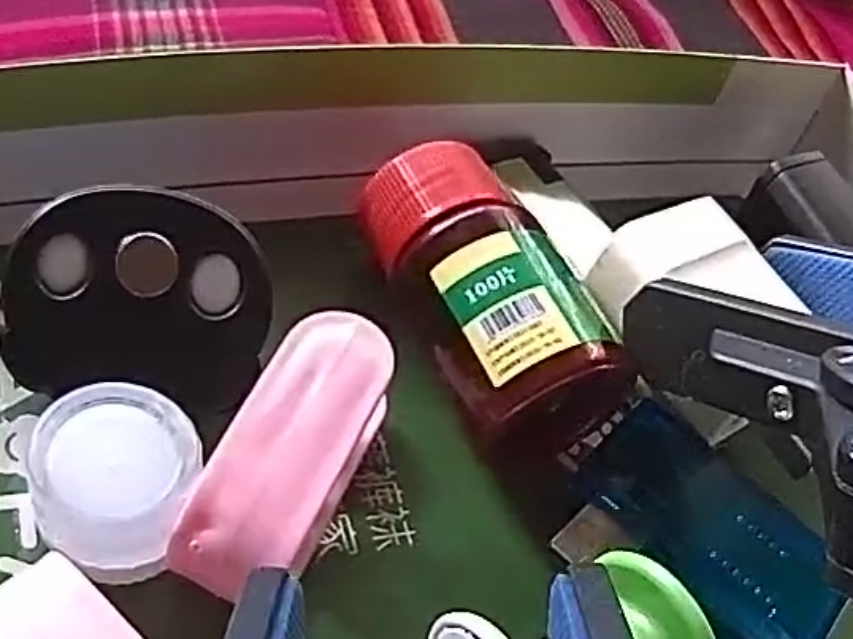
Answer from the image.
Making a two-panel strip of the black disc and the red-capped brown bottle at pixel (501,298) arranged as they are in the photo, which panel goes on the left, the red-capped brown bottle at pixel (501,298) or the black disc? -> the black disc
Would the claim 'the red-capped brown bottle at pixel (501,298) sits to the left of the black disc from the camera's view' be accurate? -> no
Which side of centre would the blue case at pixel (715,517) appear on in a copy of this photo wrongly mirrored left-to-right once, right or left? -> left
